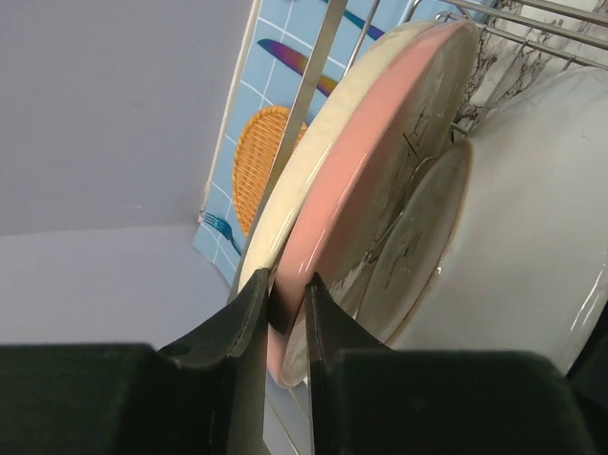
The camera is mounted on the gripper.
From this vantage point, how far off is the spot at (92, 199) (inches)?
The depth is 22.4 in.

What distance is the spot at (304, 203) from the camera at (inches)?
It's 5.2 in away.

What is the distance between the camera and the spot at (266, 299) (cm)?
11.7 cm or so.

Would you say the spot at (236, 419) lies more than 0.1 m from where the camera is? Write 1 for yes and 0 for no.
0

